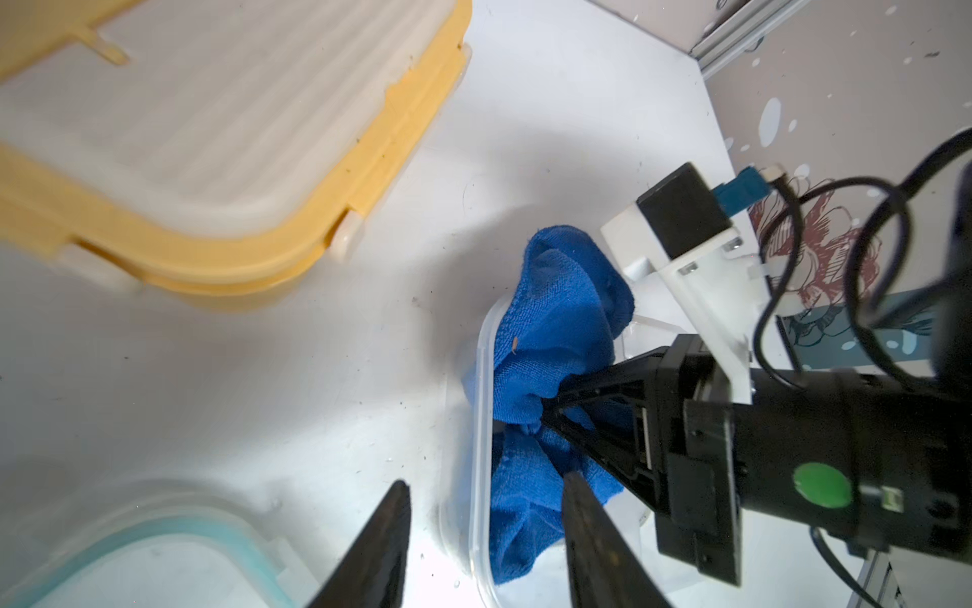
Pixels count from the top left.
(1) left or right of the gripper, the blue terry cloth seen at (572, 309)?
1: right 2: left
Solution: 1
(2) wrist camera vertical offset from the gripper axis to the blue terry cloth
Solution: 0.007 metres up.
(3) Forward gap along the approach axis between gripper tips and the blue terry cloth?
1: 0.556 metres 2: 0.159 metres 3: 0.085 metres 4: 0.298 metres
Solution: 3
